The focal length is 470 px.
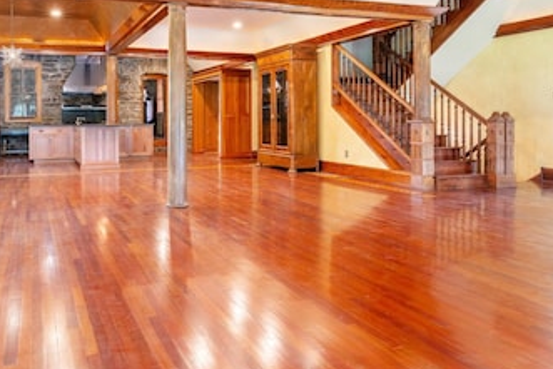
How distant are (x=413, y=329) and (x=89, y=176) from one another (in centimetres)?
699

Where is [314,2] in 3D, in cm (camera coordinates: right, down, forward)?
(49, -244, 616)

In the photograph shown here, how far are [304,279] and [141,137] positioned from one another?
960 cm

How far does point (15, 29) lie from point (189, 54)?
3.97m

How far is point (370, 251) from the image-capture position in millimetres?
4042

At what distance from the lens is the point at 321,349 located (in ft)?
7.74

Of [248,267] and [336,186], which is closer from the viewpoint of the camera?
[248,267]

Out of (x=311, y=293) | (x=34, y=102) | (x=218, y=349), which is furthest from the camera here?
(x=34, y=102)

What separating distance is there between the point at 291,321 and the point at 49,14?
9524mm

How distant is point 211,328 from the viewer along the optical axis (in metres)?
2.51

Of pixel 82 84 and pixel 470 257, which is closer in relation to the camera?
pixel 470 257

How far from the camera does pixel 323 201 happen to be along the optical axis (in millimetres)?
6234

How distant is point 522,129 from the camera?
899 cm

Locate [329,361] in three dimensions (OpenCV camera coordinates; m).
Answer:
(0.21, 0.76, 2.26)

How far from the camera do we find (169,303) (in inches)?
110

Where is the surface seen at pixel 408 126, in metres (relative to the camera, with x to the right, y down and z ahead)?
(2.06, -0.99, 7.92)

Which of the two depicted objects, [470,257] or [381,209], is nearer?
[470,257]

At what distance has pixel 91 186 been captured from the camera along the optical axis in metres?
7.10

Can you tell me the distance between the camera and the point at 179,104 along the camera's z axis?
18.5 ft

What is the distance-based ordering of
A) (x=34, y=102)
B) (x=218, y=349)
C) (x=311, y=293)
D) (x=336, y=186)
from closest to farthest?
1. (x=218, y=349)
2. (x=311, y=293)
3. (x=336, y=186)
4. (x=34, y=102)

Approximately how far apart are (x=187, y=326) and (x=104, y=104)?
1154cm

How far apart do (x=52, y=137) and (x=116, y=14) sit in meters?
3.73

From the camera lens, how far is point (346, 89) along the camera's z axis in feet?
29.1
